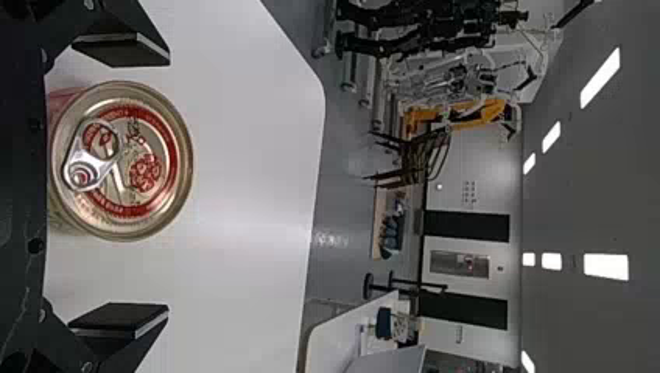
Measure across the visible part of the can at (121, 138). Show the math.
Actual size ≈ 7.5 cm
Edge pixels: (121, 81), (121, 240)
Size in the image = 240 − 81 = 159 px
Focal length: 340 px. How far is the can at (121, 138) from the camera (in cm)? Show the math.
Depth = focal length × actual size / size in the image = 340 × 7.5 / 159 = 16.0 cm
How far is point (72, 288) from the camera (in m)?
0.181
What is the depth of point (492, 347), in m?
7.864
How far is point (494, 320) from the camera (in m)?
7.805
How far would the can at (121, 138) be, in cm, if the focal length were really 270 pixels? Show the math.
Depth = focal length × actual size / size in the image = 270 × 7.5 / 159 = 12.7 cm
